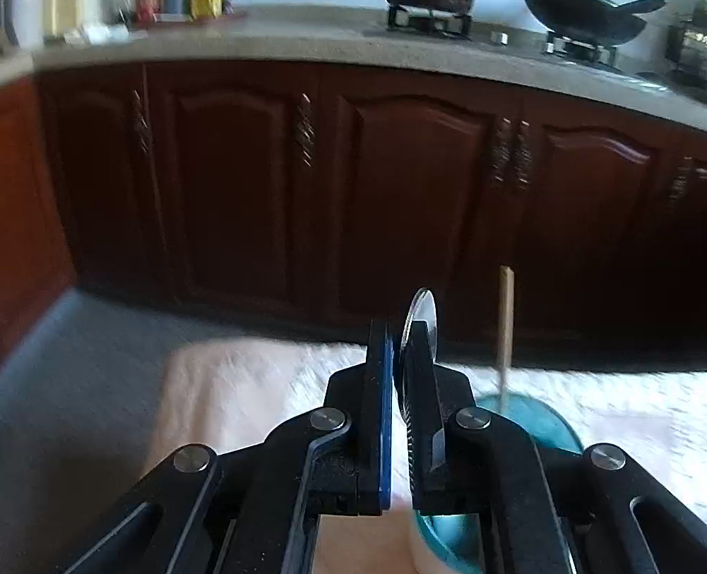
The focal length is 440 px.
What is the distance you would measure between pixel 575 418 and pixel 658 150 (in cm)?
70.2

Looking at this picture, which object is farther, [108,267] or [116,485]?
[108,267]

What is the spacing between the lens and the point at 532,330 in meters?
1.062

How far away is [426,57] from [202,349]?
61.0cm

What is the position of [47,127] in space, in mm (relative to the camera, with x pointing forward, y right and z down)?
(876, -814, -378)

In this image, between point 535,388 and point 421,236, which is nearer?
point 535,388

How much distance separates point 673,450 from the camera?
1.103 ft

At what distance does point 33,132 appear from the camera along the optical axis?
2.773 ft

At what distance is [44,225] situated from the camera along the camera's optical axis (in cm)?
98.4

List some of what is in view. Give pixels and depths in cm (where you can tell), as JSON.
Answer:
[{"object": "holder", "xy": [531, 422]}, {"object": "bench", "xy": [236, 392], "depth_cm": 37.3}, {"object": "spoon", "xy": [420, 317]}]

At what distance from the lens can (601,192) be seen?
807 mm

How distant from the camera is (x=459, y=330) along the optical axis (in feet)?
3.579

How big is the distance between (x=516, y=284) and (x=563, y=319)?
0.188 metres

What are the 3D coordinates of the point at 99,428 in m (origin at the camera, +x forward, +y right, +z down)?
(0.895, -0.622, 0.362)

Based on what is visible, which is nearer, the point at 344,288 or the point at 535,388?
the point at 535,388

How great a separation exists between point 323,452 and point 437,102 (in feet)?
2.588

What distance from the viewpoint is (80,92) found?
0.813m

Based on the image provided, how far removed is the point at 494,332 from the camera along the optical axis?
108.3 centimetres
